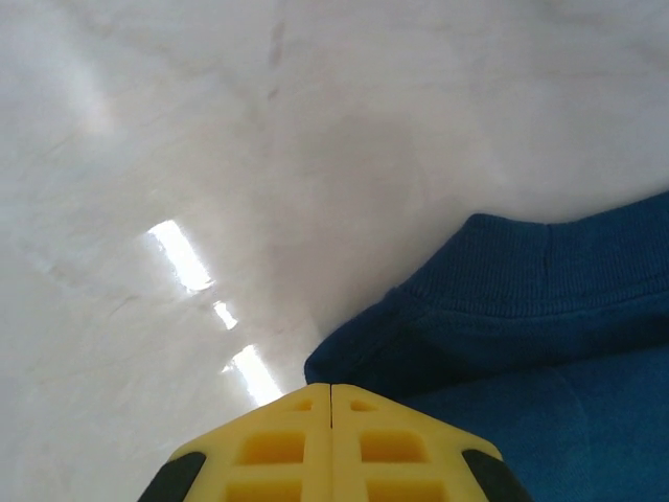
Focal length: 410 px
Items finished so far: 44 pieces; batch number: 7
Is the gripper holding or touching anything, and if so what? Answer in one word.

Fabric

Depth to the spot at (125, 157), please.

about 4.2 inches

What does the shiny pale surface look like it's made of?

It looks like polished marble or a similar glossy stone.

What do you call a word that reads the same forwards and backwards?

A palindrome

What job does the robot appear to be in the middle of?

It seems to be handling or getting ready to handle a piece of clothing.

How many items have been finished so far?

44 pieces

